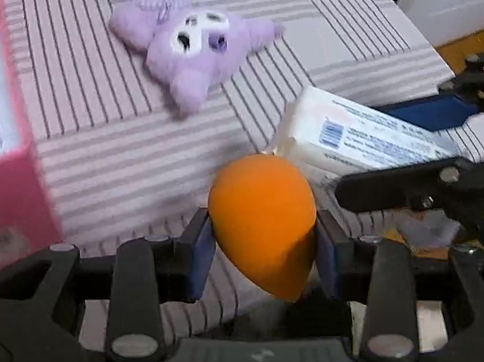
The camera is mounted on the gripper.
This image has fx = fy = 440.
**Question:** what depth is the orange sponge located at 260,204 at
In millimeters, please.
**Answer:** 137 millimeters.

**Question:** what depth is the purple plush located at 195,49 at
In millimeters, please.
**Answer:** 273 millimeters.

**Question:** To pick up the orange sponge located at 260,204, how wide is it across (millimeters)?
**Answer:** 33 millimeters.

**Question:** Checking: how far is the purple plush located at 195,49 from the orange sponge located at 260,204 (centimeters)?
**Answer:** 15.9 centimeters.

